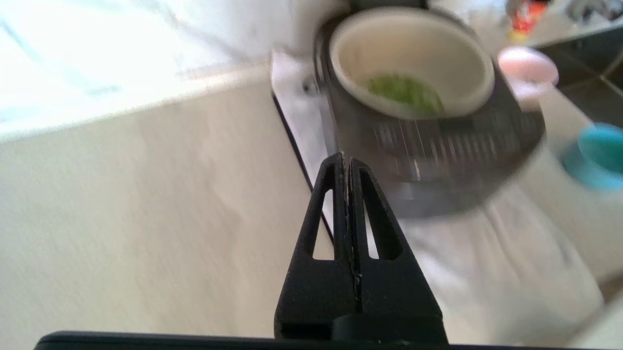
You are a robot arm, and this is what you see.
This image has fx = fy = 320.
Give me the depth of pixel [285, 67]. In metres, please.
roughly 0.673 m
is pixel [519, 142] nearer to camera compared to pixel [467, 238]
yep
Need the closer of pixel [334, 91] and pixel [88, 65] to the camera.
pixel [334, 91]
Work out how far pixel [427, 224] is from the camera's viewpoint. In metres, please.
roughly 0.492 m
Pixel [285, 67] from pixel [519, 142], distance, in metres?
roughly 0.470 m
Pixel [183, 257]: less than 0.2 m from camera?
nope
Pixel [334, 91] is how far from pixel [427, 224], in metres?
roughly 0.247 m
